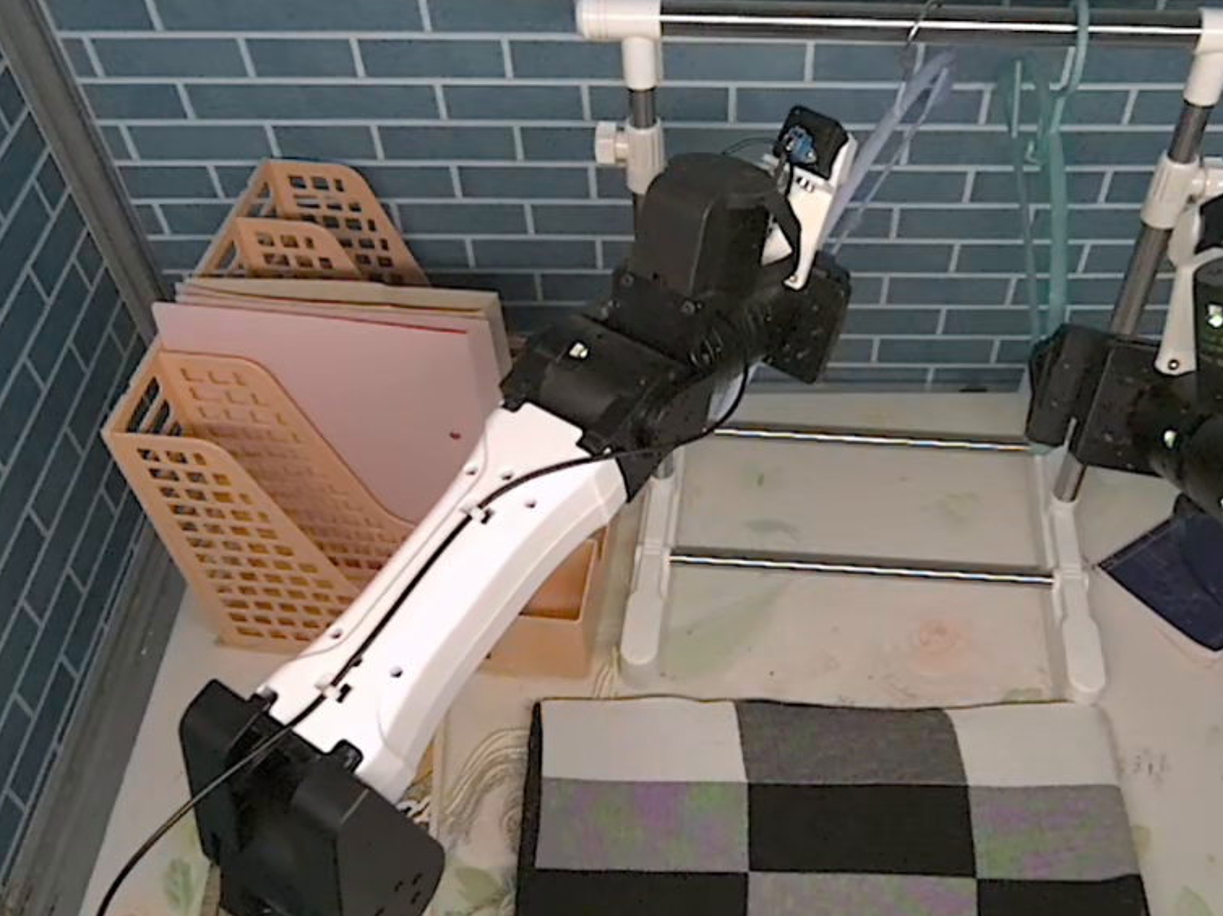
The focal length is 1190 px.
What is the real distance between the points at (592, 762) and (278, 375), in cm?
37.8
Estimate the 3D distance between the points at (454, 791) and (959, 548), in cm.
49.6
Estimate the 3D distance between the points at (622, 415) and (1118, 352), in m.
0.253
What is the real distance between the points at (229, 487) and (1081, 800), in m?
0.682
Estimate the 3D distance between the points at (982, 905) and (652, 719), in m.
0.290
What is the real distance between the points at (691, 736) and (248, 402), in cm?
42.9
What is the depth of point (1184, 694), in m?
1.037
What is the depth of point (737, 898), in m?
0.869
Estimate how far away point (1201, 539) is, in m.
1.111
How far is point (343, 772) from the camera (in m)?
0.475
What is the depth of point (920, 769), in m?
0.939
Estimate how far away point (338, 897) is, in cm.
48.4
